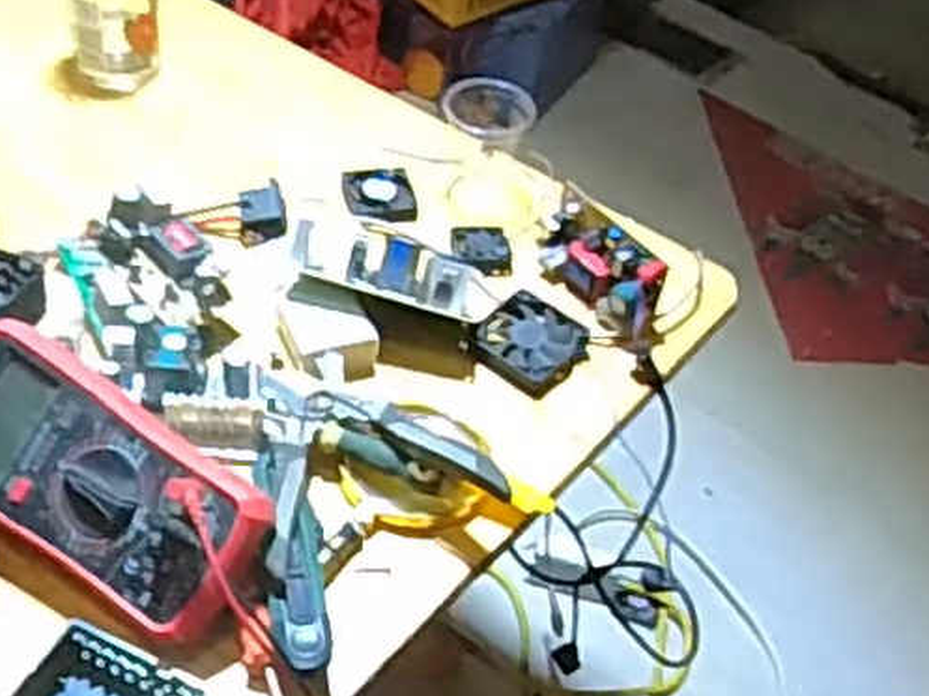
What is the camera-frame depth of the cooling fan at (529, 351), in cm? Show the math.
Opposite edges: (487, 318), (571, 374)
True size across the line of sight ≈ 6.5 cm
Apparent size = sqrt((571 - 487)^2 + (374 - 318)^2) = 101 px
Focal length ≈ 1150 px
Depth = focal length * true size / apparent size = 1150 * 6.5 / 101 = 74.0 cm
